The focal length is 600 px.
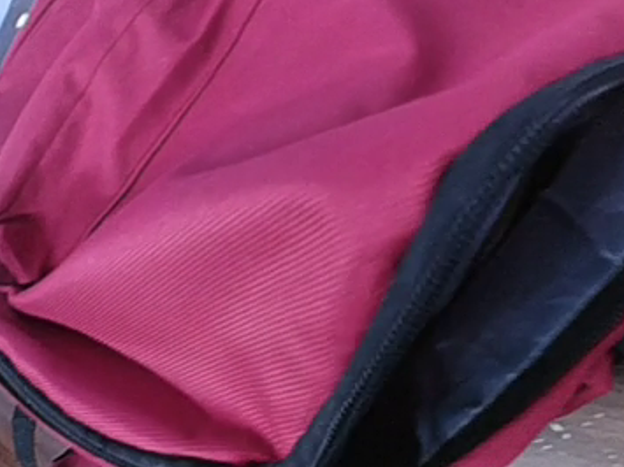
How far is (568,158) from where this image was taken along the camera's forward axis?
0.144 meters

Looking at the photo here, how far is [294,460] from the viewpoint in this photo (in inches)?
5.34

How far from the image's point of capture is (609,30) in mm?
150

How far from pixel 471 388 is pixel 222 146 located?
0.128m

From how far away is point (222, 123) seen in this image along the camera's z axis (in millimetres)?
218

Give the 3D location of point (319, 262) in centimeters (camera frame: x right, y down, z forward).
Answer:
(0.2, 0.7, 14.0)

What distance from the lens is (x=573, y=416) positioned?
200 millimetres

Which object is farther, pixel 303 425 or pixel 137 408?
pixel 137 408

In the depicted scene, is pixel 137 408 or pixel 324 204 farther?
pixel 137 408

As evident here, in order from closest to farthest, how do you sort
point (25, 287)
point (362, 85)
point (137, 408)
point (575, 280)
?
point (575, 280) < point (137, 408) < point (362, 85) < point (25, 287)

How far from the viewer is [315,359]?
5.62 inches

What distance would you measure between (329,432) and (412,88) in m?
0.107

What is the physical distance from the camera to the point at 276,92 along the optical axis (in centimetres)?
20.9

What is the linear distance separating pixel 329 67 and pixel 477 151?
8.3 cm

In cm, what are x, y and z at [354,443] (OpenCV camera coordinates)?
(0.9, 5.0, 13.6)

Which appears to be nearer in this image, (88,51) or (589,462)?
(589,462)

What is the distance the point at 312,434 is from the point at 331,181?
5.9 cm

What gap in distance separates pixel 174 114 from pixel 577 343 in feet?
0.572

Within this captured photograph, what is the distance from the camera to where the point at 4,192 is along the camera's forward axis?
0.241 m

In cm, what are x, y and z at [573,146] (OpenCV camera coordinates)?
(6.8, -2.3, 14.4)

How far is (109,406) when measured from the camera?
16.6 cm

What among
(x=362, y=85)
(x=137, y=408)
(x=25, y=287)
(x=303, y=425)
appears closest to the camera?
(x=303, y=425)
